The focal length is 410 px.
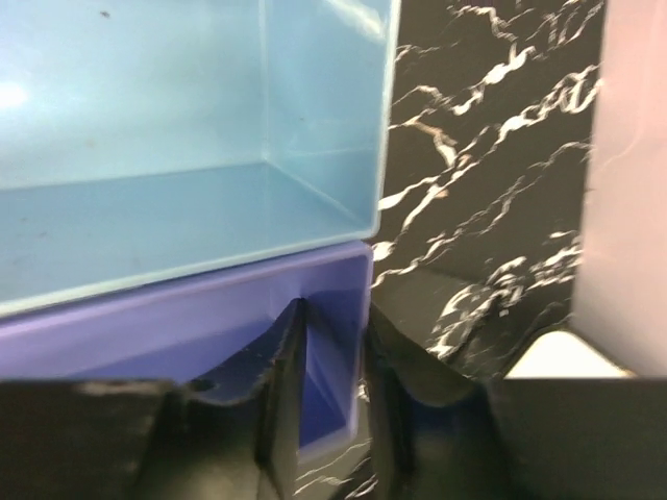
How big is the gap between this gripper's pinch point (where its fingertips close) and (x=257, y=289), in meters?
0.04

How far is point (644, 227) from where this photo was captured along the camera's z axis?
285 mm

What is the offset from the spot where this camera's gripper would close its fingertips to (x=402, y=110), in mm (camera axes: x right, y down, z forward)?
(32, -85, 38)

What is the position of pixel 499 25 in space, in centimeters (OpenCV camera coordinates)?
(7.8, -11.1, 19.5)

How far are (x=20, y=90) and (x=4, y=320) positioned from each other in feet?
0.25

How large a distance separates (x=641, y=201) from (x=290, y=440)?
0.30m

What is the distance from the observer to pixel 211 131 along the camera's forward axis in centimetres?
14.5

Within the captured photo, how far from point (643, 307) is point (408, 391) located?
34.3 cm

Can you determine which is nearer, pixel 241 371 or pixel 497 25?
pixel 241 371

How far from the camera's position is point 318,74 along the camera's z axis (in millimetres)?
130

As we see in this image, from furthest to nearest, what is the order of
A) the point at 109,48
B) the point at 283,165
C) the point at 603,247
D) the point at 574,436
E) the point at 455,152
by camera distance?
the point at 603,247, the point at 455,152, the point at 283,165, the point at 109,48, the point at 574,436

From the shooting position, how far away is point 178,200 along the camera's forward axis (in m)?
0.12

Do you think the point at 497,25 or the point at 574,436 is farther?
the point at 497,25

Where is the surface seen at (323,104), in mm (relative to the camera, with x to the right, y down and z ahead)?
(-5, -48, 131)

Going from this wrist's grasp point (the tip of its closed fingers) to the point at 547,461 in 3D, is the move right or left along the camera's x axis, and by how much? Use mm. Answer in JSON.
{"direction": "right", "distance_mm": 17}

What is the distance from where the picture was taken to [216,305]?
0.531ft

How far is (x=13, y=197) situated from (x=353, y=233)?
100mm

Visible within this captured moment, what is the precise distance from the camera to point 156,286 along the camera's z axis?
0.294 ft

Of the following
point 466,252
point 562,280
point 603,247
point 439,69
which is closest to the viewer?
point 439,69

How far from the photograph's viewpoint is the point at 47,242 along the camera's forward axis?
9.7cm

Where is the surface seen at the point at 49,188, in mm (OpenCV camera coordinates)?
(-89, -21, 125)

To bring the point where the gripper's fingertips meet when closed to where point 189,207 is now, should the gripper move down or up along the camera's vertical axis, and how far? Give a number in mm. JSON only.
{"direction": "up", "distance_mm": 33}

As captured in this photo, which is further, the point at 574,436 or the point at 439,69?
the point at 439,69

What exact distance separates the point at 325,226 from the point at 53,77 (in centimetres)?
9.1

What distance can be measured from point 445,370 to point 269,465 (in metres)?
0.04

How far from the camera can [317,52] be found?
0.13m

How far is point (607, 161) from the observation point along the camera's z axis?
281 millimetres
